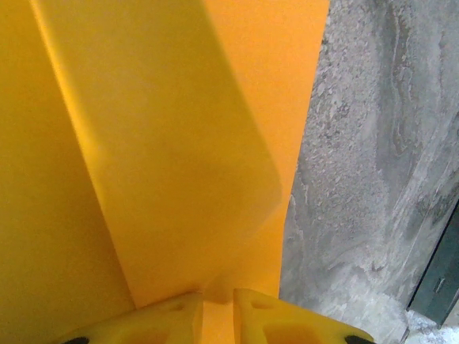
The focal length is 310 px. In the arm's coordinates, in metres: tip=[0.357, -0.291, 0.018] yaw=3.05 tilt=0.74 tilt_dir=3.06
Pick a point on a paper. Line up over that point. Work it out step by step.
Paper: at (150, 141)
Where the gripper would land: (210, 303)
Error right in the picture ~ -0.016 m
Error up in the picture ~ 0.054 m
Picture right, in the arm's axes = (cos(yaw), sin(yaw)) = (cos(3.05), sin(3.05)) = (-0.996, 0.091)
Picture up, in the arm's axes = (-sin(yaw), cos(yaw)) = (-0.091, -0.996)
Move = error right * picture right + error up * picture up = -0.016 * (-0.996, 0.091) + 0.054 * (-0.091, -0.996) = (0.011, -0.055) m
Goal = tip + move = (0.357, -0.291) + (0.011, -0.055) = (0.368, -0.346) m
Distance to move = sqrt(0.011**2 + (-0.055)**2) = 0.056 m
Lined up already (within 0.02 m)? 0.056 >= 0.02, so no
